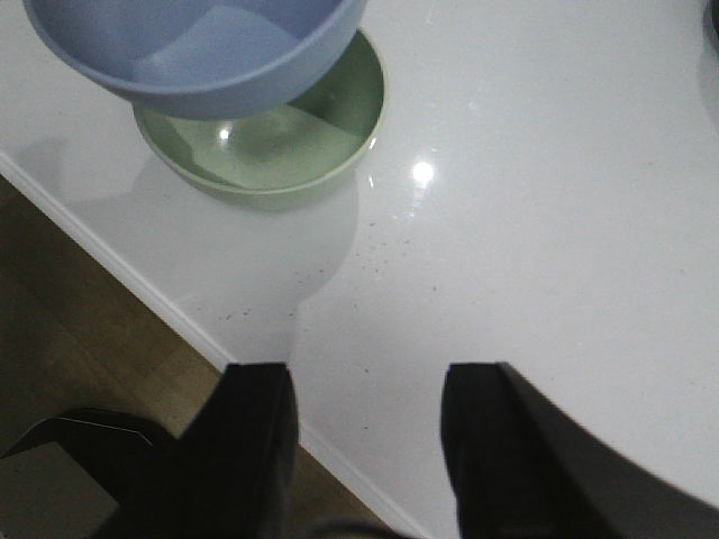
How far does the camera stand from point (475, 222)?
33.6cm

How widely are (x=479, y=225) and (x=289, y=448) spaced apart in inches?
10.02

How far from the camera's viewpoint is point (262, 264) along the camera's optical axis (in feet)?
1.036

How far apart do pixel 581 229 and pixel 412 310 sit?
4.65 inches

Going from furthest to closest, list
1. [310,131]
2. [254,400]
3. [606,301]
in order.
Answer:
[310,131], [606,301], [254,400]

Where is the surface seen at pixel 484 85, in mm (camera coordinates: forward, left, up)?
(379, -88, 116)

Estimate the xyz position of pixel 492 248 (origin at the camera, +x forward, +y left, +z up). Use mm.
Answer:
(329, -81, 5)

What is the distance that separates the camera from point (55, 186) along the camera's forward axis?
32.8cm

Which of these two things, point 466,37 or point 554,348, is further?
point 466,37

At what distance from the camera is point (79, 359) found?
3.190 feet

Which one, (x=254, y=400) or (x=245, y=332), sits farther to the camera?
(x=245, y=332)

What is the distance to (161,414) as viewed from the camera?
3.093ft

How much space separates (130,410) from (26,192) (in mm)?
709

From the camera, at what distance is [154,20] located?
0.283 meters

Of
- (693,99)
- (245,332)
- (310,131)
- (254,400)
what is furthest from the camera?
(693,99)

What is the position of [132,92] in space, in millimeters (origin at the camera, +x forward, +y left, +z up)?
(202, 81, 60)

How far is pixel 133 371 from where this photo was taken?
969mm

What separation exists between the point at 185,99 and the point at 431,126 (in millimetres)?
198

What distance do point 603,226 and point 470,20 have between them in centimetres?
17.8

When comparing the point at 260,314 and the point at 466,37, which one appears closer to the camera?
the point at 260,314

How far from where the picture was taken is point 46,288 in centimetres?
101.9

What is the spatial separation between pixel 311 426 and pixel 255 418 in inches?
7.98

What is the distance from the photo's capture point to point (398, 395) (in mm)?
292
